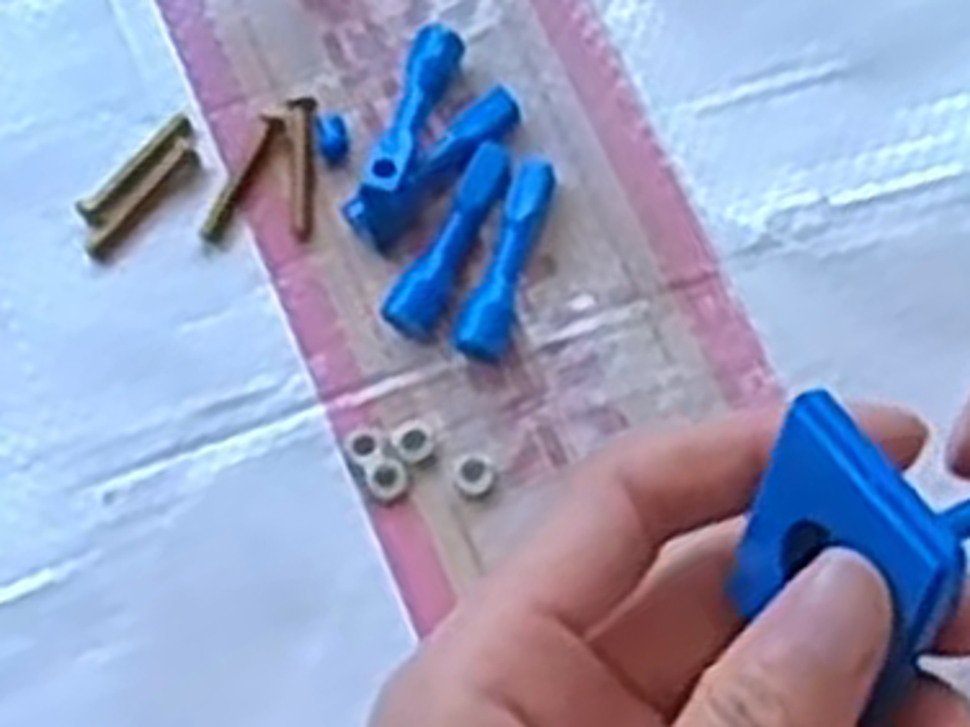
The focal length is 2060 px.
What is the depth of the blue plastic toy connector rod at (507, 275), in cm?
36.6
